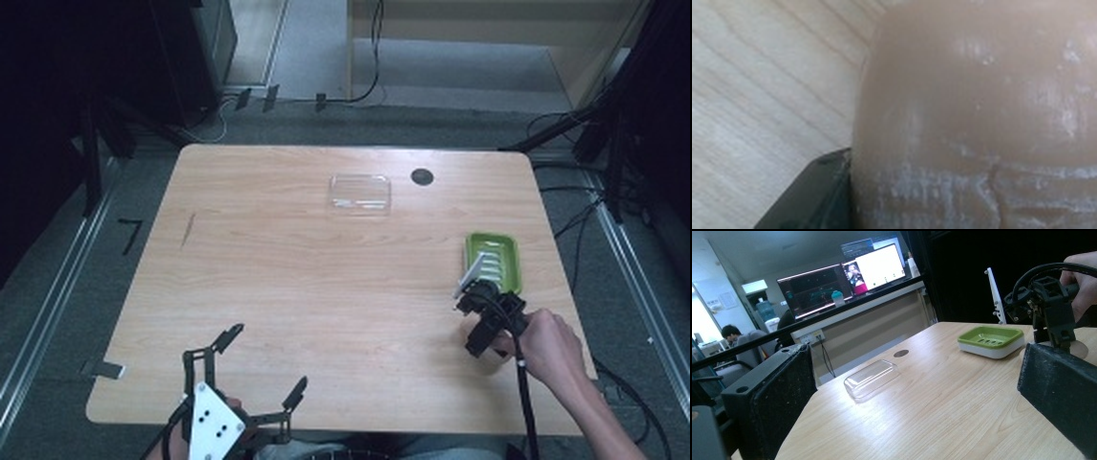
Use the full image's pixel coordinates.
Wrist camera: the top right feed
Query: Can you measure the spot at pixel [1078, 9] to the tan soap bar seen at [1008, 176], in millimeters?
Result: 26 millimeters.
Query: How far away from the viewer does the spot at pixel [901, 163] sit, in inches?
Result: 2.8 inches.
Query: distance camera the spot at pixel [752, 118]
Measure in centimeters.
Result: 12.0 centimeters.
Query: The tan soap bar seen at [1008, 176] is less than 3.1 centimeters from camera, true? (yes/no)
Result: No.
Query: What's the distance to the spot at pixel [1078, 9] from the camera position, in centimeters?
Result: 6.6 centimeters.
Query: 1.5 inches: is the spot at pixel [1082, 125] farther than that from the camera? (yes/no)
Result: Yes.
